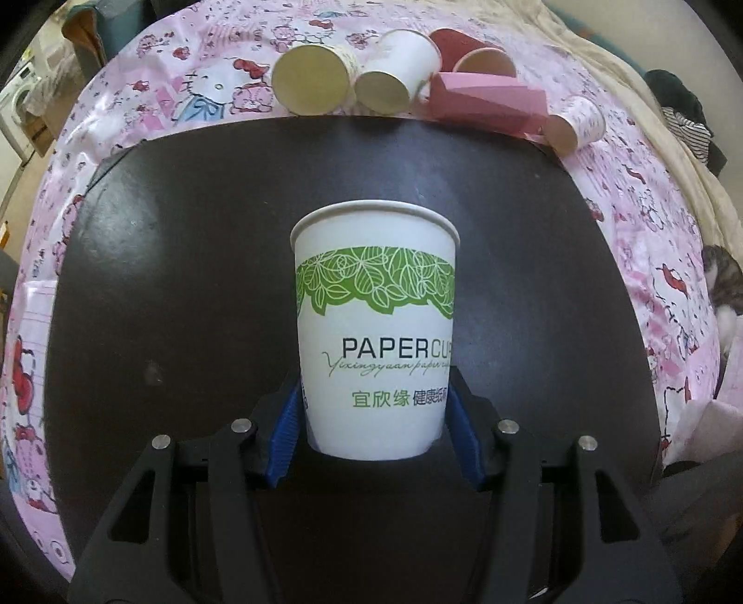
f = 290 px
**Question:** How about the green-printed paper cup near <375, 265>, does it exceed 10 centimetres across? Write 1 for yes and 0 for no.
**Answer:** 0

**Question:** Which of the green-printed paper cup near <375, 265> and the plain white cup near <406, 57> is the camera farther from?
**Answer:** The plain white cup lies farther out.

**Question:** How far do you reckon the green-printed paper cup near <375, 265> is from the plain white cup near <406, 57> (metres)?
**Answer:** I'd say 0.227 metres.

